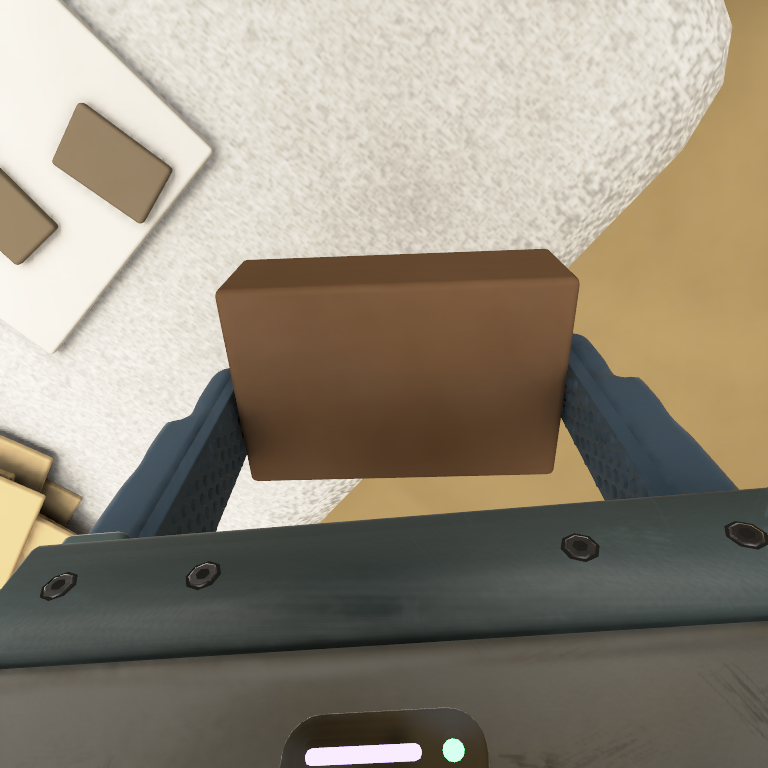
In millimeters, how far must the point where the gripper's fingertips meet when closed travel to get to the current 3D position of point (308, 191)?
154

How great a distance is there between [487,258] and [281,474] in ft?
0.280

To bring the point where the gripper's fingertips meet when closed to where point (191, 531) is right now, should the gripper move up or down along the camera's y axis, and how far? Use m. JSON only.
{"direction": "down", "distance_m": 0.033}

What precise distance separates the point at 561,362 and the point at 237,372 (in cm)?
8.5

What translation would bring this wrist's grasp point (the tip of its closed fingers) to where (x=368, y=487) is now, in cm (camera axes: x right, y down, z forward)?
(-4.5, 27.0, 119.8)

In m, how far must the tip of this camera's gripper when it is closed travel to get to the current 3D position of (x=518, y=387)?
0.039

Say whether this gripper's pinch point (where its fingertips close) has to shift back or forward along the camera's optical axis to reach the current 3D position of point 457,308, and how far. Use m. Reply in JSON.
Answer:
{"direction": "back", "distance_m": 0.034}

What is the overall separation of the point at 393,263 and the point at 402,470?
5.9 centimetres

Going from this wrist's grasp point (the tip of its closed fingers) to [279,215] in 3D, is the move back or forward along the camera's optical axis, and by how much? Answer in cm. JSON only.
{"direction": "forward", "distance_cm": 11.5}

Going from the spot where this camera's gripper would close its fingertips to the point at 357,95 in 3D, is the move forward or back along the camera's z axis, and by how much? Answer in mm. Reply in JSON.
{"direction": "forward", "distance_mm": 88}

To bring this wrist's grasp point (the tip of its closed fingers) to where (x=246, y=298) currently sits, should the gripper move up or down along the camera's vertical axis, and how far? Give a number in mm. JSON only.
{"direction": "up", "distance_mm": 20}

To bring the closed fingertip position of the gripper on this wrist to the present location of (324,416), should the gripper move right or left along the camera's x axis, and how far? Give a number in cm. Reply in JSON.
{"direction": "left", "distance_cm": 2.1}

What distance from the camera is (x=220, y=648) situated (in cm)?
6.2

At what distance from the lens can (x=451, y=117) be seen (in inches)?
10.07

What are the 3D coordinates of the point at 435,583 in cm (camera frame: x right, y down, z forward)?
(0.6, 2.5, 6.6)

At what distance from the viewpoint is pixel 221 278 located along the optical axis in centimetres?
29.6

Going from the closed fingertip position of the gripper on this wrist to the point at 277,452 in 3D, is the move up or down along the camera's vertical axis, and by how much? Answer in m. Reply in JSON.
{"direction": "down", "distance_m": 0.021}

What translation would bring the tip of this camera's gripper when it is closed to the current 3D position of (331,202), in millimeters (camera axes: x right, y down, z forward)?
(-32, -94, 112)

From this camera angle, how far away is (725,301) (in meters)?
1.110

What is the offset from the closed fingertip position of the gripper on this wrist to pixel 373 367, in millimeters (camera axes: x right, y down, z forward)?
(-7, -3, -26)
